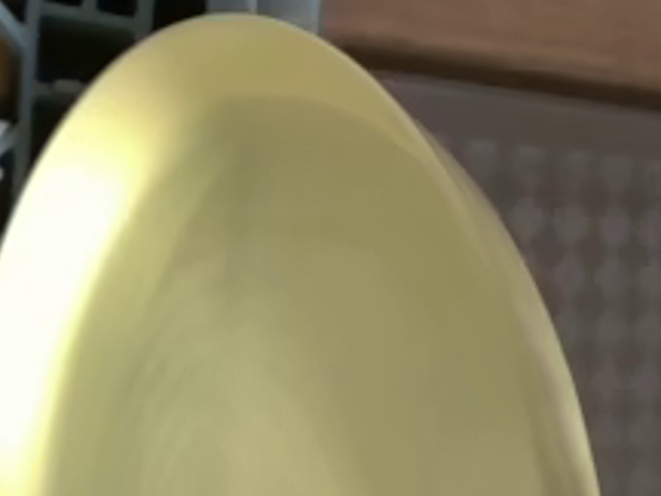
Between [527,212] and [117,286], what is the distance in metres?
0.159

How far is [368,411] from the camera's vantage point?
15.2cm

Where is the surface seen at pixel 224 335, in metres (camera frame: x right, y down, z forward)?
(-0.020, 0.017, 0.186)

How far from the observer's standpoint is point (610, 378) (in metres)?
0.335

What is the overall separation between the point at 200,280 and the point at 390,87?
5.19 inches

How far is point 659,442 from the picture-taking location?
0.342 m

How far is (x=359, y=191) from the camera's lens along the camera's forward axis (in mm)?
157

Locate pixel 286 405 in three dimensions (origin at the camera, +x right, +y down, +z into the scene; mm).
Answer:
(-8, 27, 170)

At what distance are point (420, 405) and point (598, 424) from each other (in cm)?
21.0

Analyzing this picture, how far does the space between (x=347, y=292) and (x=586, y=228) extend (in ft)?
0.631

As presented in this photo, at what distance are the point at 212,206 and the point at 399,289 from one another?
53mm

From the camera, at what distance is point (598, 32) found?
0.342m

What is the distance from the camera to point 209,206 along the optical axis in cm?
18.9

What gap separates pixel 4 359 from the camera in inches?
8.75

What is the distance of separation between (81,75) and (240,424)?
117mm

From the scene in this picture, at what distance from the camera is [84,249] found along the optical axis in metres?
0.209

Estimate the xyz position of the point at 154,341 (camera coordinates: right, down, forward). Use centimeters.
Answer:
(-3.6, 1.9, 20.3)

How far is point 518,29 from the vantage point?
0.328 metres
